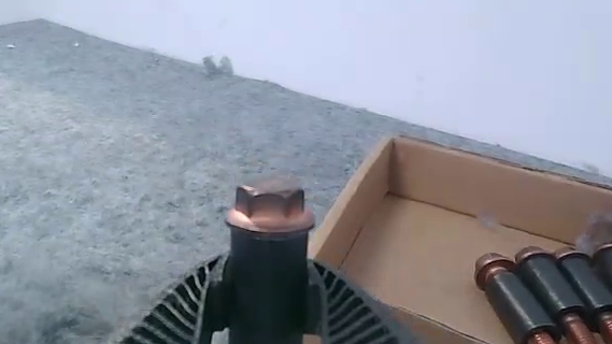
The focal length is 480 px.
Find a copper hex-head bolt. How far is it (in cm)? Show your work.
Position in the image: (525, 318)
Edges: (507, 329), (541, 306)
Size in the image = sqrt((541 - 507)**2 + (329 - 306)**2) = 41 px
Actual size ~ 1.8 cm
Depth = focal length * actual size / size in the image = 480 * 1.8 / 41 = 21.1 cm
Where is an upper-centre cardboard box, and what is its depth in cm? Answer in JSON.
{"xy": [424, 208], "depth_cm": 30.5}
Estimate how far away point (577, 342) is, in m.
0.204
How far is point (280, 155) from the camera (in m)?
0.357
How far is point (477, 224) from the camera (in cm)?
29.4
